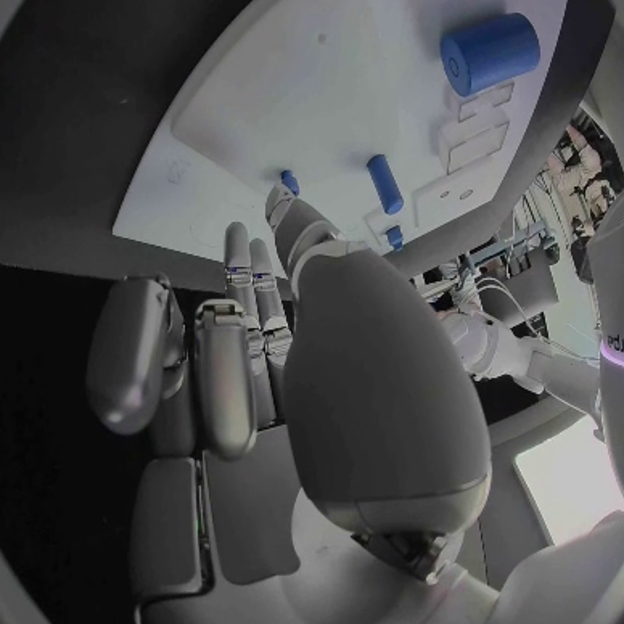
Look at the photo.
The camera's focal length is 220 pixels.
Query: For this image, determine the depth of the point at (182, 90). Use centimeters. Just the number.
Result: 7.9
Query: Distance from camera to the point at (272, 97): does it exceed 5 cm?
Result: yes
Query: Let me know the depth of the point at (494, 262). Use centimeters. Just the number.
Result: 122.1
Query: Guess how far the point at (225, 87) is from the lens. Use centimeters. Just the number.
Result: 7.8
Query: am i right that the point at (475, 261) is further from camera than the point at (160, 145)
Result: yes
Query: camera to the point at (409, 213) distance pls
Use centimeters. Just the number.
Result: 26.5
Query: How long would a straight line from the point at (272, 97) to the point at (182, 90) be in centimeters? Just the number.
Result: 5.0
